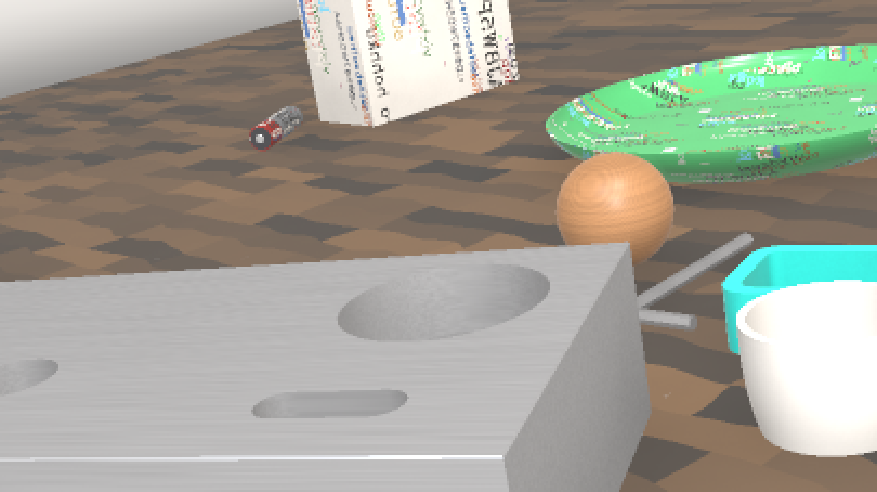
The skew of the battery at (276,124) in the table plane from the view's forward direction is 18°.
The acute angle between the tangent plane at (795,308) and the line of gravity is 1°.
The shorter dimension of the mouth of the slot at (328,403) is 1.3 centimeters.
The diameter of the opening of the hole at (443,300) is 5.2 centimeters.
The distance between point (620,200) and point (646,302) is 3.9 centimeters.
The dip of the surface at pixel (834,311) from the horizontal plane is 88°.
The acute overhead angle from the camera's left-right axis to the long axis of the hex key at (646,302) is 47°.
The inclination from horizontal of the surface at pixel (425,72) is 90°.
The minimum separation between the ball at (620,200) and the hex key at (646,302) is 1.4 centimeters.
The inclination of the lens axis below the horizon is 16°.
